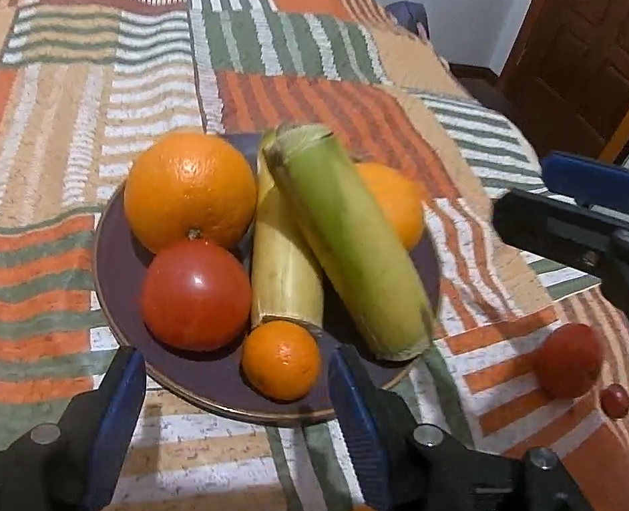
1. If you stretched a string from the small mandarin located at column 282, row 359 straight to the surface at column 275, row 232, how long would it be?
5.9 centimeters
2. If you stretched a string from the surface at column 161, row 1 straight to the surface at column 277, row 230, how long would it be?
39.1 centimeters
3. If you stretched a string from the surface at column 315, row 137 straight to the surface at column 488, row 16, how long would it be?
215.7 centimeters
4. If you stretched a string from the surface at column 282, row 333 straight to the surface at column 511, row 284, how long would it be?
19.3 centimeters
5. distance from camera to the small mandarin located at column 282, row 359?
16.4 centimeters
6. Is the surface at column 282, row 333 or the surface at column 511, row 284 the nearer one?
the surface at column 282, row 333
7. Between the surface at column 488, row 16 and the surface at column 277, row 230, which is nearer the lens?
the surface at column 277, row 230
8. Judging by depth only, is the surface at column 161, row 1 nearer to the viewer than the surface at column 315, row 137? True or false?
false
